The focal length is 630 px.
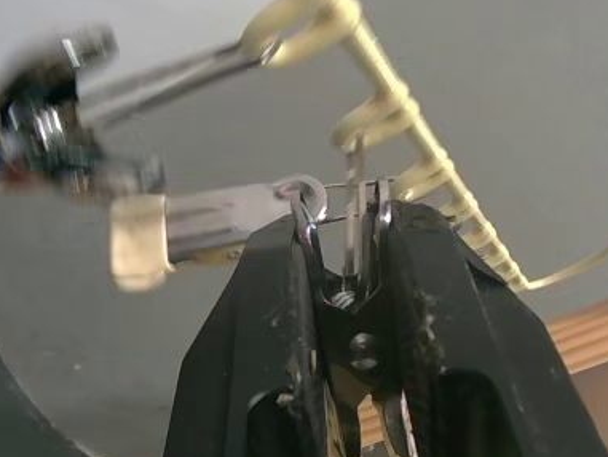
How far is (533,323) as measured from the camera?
0.072m

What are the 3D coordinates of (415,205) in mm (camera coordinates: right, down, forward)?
(17, -4, 96)

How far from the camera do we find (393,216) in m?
0.092

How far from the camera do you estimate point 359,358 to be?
0.289ft

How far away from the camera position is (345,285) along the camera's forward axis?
0.308ft

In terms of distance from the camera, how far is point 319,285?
0.297ft

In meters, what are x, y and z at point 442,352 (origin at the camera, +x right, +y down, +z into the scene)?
(0.014, 0.013, 0.066)

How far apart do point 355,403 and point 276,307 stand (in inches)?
0.93

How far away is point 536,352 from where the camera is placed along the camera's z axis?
0.068 metres

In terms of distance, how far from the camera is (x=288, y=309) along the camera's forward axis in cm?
7.5

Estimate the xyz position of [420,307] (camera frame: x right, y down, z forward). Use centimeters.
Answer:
(1.3, 0.9, 7.1)

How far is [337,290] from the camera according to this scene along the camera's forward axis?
0.091m

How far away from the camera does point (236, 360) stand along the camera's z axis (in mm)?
69
